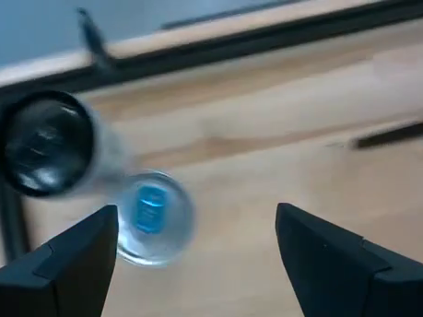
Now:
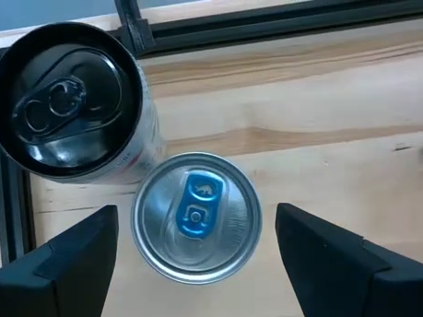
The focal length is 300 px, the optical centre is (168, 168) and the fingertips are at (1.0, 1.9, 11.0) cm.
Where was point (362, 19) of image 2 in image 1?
[296, 40]
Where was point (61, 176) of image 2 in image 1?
[47, 197]
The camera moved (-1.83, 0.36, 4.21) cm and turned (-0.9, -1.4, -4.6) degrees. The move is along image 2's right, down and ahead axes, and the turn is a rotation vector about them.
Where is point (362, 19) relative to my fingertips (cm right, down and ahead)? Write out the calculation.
Match in image 1: (296, 40)
Lens distortion: small
Without the rotation = (296, 40) rotated by (0.9, 1.4, 4.6) degrees = (316, 44)
Shift in x = 316 − 362 = -46 px
Pixels from centre = 316 − 168 = 148 px
Depth = (focal length × move right − pixels from centre × move ahead) ÷ shift = (300 × (-1.83) − 148 × 4.21) ÷ (-46) = (-549 − 623.08) ÷ (-46) = -1172.08 ÷ (-46) = 25.5 cm
Right of the camera ≈ 16.8 cm
Down from the camera ≈ -12.9 cm
Offset = (right, down, depth) − fingertips = (16.8, -12.9, 25.5) − (1.0, 1.9, 11.0) = (15.8, -14.8, 14.5) cm
Would closing now pinch that exact spot? no
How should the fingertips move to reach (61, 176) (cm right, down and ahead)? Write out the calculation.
Match in image 1: (47, 197)
Lens distortion: small
Without the rotation = (47, 197) rotated by (0.9, 1.4, 4.6) degrees = (54, 183)
Shift in x = 54 − 61 = -7 px, too small to triangulate
Estimated depth ≈ 10.1 cm
Right of the camera = (x − centre x) × depth ÷ focal length = (61 − 168) × 10.1 ÷ 300 = -3.6 cm
Down from the camera = (y − centre y) × depth ÷ focal length = (176 − 168) × 10.1 ÷ 300 = 0.3 cm
Offset = (right, down, depth) − fingertips = (-3.6, 0.3, 10.1) − (1.0, 1.9, 11.0) = (-4.6, -1.6, -0.9) cm
Would closing now pinch that exact spot? no
